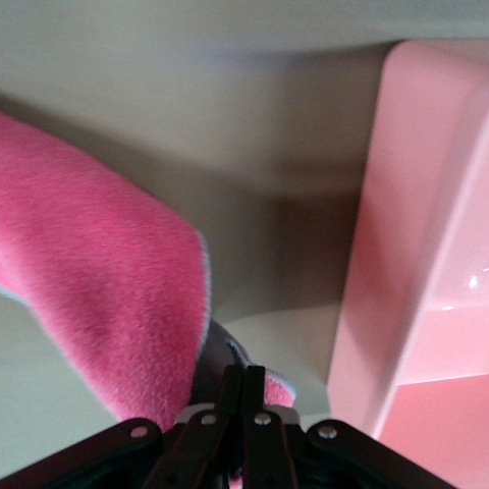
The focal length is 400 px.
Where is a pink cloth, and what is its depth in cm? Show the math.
Location: (106, 267)
Opposite edges: (22, 298), (128, 183)
Apparent span = sqrt((128 - 22)^2 + (298 - 183)^2) = 156 px
Actual span ≈ 7.3 cm
Depth = focal length * actual span / apparent span = 400 * 7.3 / 156 = 18.7 cm
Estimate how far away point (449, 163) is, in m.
0.139
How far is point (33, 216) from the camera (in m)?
0.177
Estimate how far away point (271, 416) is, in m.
0.118
